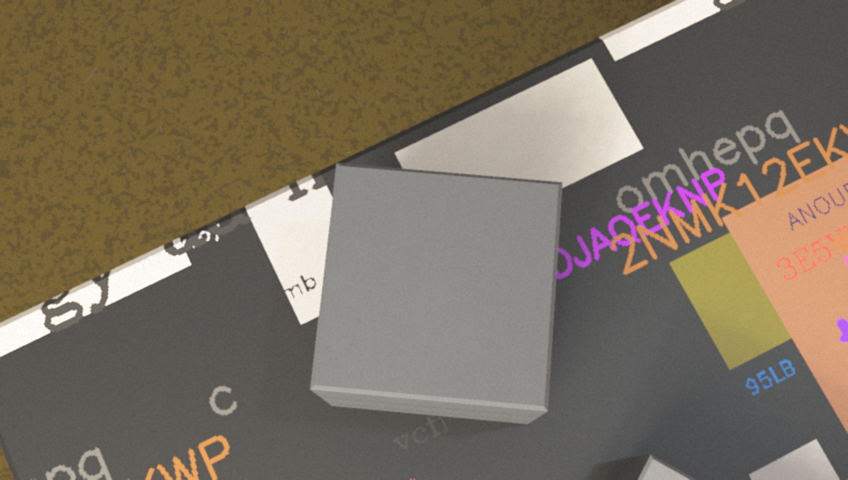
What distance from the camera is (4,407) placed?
0.265m

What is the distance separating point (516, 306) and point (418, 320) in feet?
0.069

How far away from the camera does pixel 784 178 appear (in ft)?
0.909

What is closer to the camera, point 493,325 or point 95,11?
point 493,325

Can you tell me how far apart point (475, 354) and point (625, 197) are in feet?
0.266

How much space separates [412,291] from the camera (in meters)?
0.220

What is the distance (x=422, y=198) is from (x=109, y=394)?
102 mm

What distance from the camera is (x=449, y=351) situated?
0.217 metres

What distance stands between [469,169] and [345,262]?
0.222 feet

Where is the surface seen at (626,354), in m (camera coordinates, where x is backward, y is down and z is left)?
(-0.267, 0.029, -0.052)

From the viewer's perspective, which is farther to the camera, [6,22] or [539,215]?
[6,22]

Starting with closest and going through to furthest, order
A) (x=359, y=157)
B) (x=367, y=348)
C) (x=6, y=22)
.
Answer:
(x=367, y=348) → (x=359, y=157) → (x=6, y=22)

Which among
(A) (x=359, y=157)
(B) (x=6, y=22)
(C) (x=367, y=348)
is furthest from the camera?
(B) (x=6, y=22)

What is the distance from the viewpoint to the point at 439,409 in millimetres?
240

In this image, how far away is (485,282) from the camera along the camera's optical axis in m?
0.221

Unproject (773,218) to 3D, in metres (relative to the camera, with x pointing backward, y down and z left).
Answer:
(-0.275, -0.006, -0.093)

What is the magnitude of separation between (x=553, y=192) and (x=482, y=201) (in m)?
0.016

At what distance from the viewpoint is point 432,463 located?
26.1cm

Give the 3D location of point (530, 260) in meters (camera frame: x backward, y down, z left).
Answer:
(-0.222, 0.004, -0.023)

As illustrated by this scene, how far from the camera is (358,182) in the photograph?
0.742 ft

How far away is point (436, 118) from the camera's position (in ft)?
0.927

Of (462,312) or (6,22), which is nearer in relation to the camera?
(462,312)
